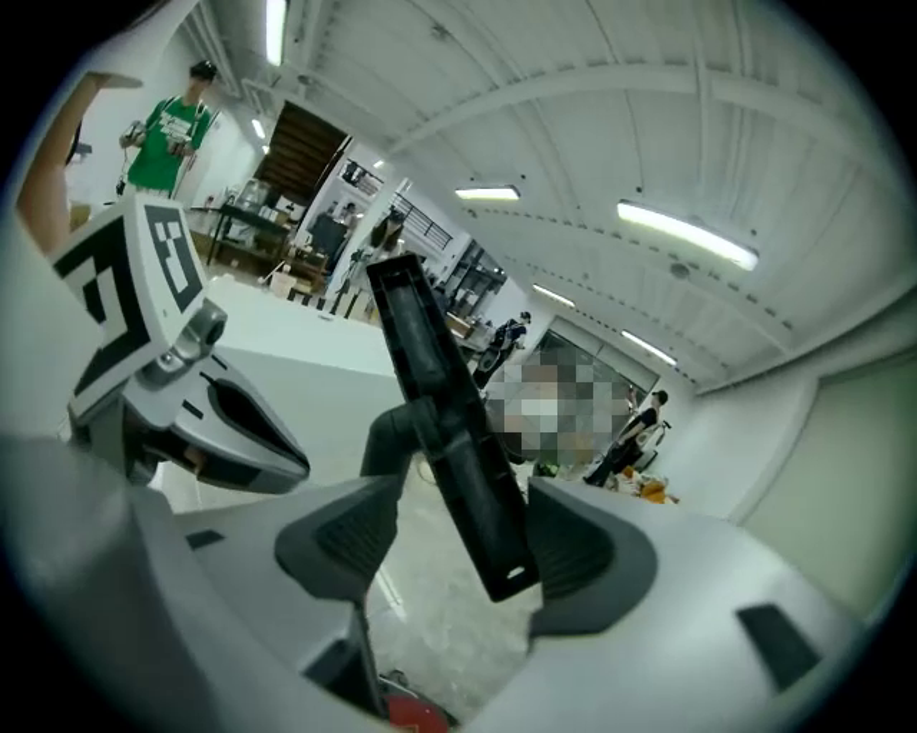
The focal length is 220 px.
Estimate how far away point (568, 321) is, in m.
4.999
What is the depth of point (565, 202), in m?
2.121
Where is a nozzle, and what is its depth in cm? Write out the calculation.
Location: (446, 417)
Edge pixels: (419, 440), (485, 412)
Size in pixels = √((485 - 419)² + (440 - 412)²) = 72 px
Actual size ≈ 4.7 cm
Depth = focal length · actual size / size in pixels = 220 · 4.7 / 72 = 14.4 cm
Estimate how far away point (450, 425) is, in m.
0.140
